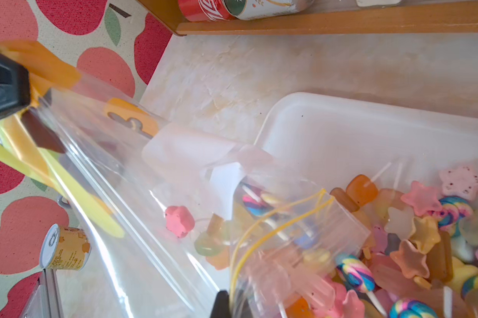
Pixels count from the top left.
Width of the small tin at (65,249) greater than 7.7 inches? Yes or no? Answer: No
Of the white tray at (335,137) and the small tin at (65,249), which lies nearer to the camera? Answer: white tray
